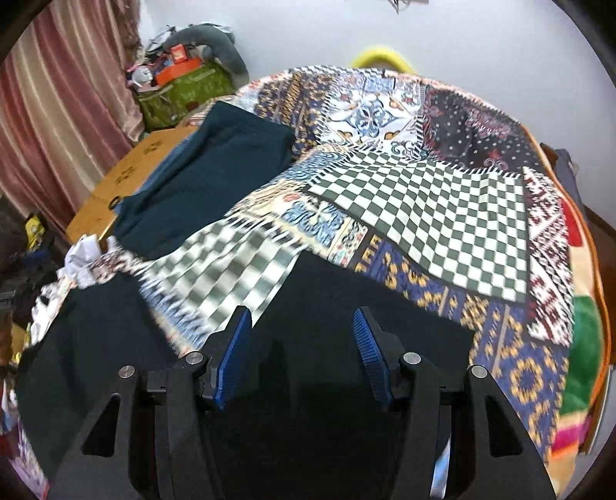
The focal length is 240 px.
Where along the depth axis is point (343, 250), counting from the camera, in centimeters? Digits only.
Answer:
20.5
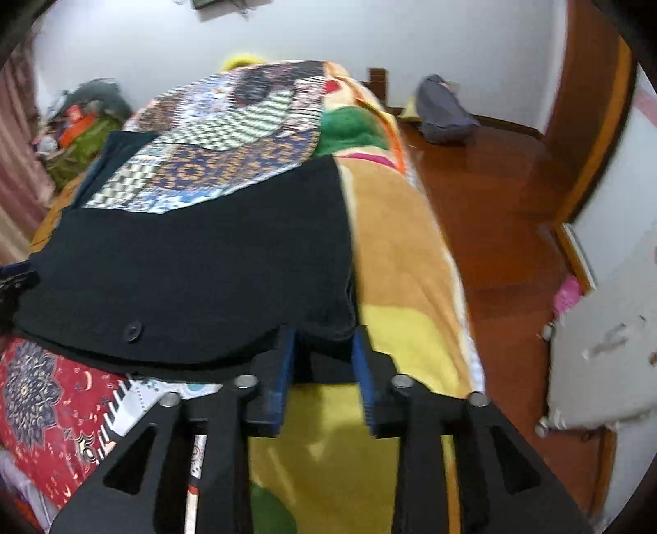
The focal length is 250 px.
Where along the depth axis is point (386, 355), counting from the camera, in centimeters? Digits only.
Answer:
9.2
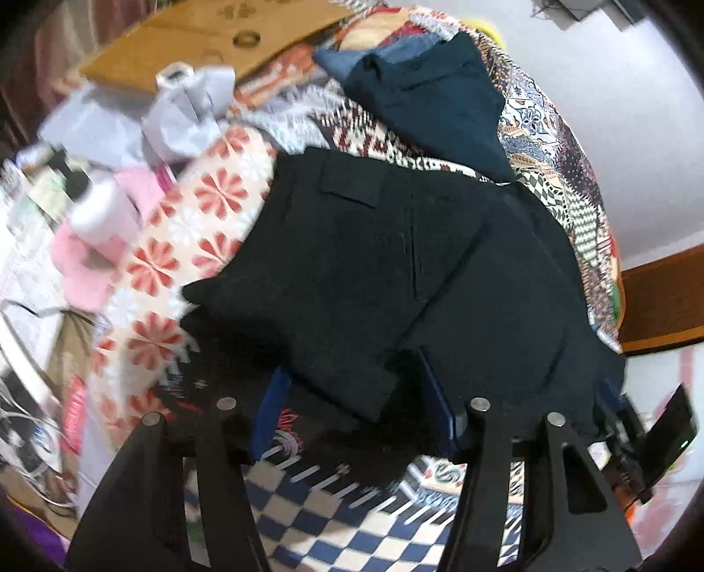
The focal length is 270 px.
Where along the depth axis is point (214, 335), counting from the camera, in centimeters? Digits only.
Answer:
13.6
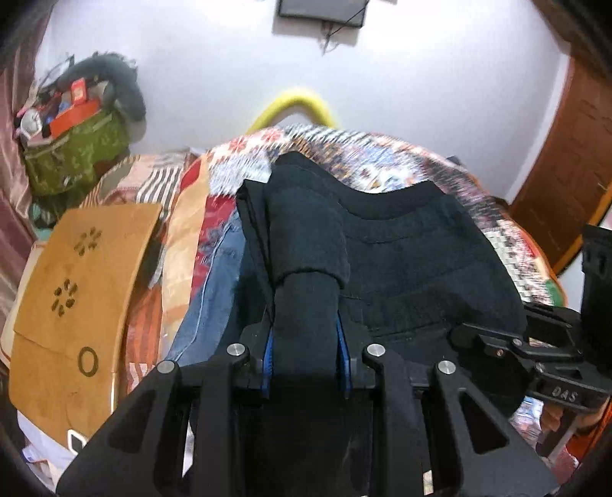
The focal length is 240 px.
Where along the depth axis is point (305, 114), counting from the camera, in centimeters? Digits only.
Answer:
110.5
